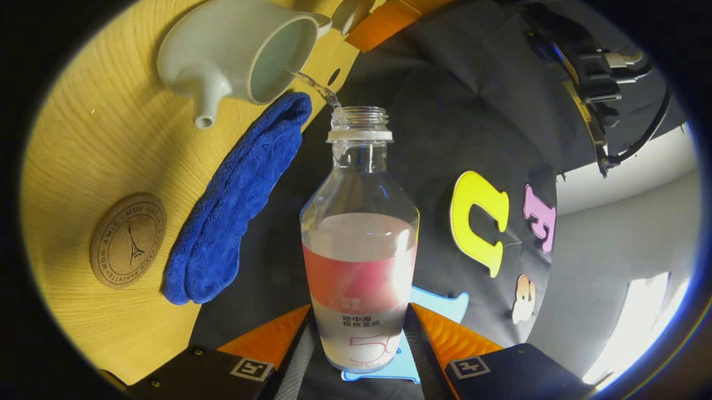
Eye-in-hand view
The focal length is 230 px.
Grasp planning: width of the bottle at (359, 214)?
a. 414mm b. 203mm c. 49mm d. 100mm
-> c. 49mm
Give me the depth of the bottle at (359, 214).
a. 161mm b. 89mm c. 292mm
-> b. 89mm
